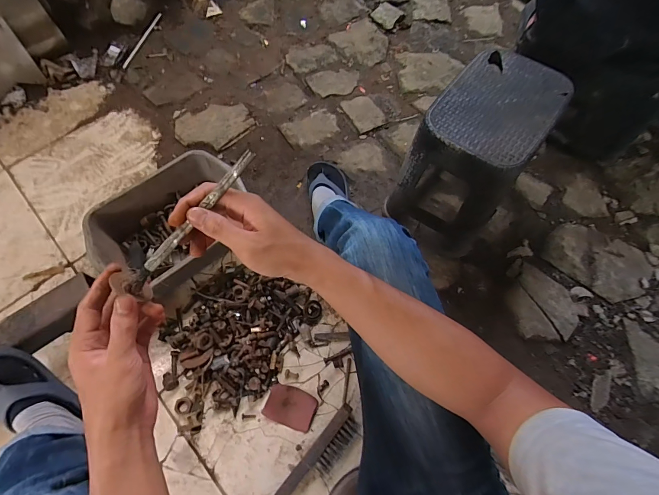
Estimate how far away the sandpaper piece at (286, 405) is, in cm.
69.0
